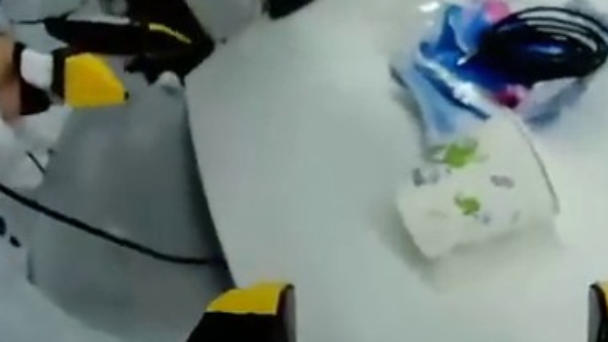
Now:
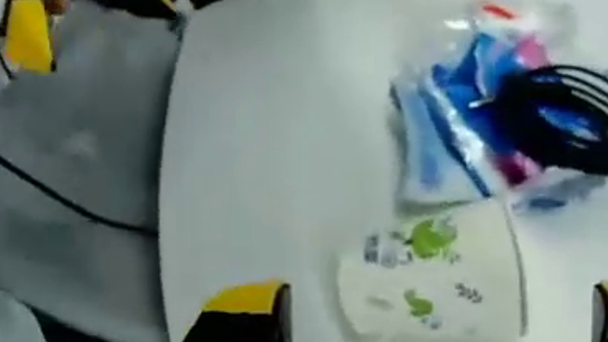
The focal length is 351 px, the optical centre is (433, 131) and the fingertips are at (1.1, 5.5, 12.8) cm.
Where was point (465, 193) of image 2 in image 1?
[475, 126]
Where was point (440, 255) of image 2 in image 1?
[471, 161]
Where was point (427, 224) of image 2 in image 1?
[453, 145]
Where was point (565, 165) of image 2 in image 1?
[548, 78]
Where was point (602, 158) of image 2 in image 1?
[575, 67]
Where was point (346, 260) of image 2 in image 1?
[401, 189]
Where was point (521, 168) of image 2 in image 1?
[514, 95]
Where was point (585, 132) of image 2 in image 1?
[557, 54]
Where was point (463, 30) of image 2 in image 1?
[434, 9]
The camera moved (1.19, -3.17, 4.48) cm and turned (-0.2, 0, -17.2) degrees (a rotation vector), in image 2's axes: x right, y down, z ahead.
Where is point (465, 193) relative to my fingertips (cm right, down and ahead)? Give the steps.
Match in image 1: (475, 126)
Lens distortion: small
Without the rotation = (475, 126) rotated by (0.2, 0, 17.2) degrees = (475, 137)
Disparity in y = 137 - 193 = -56 px
Pixels from centre = 137 - 131 = 6 px
Depth = (focal length · move down - pixels from centre · move ahead) / disparity = (351 · (-3.17) - 6 · 4.48) / (-56) = (-1112.67 - 26.88) / (-56) = -1139.55 / (-56) = 20.3 cm
Right of the camera = (x - centre x) · depth / focal length = (465 - 433) · 20.3 / 351 = 1.9 cm
Down from the camera = (y - centre y) · depth / focal length = (193 - 131) · 20.3 / 351 = 3.6 cm
Offset = (right, down, depth) - fingertips = (1.9, 3.6, 20.3) - (1.1, 5.5, 12.8) = (0.8, -1.9, 7.5) cm
Is that point where the fingertips would close? no
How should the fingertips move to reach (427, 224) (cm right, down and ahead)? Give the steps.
Match in image 1: (453, 145)
Lens distortion: small
Without the rotation = (453, 145) rotated by (0.2, 0, 17.2) degrees = (448, 149)
Disparity in y = 149 - 224 = -75 px
Pixels from centre = 149 - 131 = 18 px
Depth = (focal length · move down - pixels from centre · move ahead) / disparity = (351 · (-3.17) - 18 · 4.48) / (-75) = (-1112.67 - 80.64) / (-75) = -1193.31 / (-75) = 15.9 cm
Right of the camera = (x - centre x) · depth / focal length = (427 - 433) · 15.9 / 351 = -0.3 cm
Down from the camera = (y - centre y) · depth / focal length = (224 - 131) · 15.9 / 351 = 4.2 cm
Offset = (right, down, depth) - fingertips = (-0.3, 4.2, 15.9) - (1.1, 5.5, 12.8) = (-1.4, -1.3, 3.1) cm
Is that point where the fingertips would close? no
